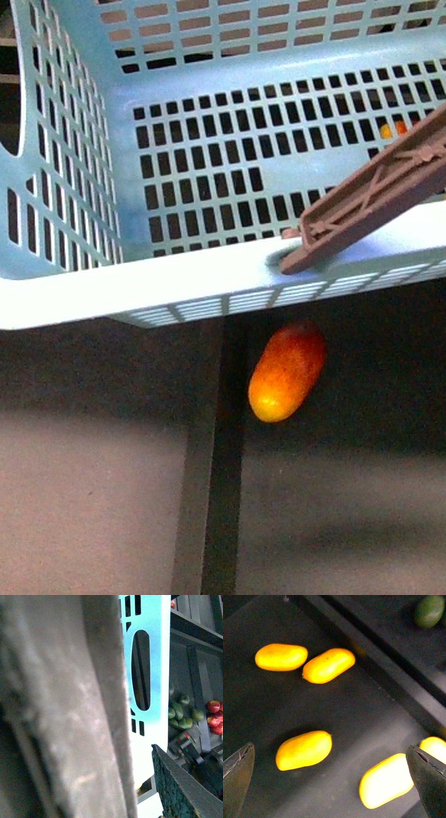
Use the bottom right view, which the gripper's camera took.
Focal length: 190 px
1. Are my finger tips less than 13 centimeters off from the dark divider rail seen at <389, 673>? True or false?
false
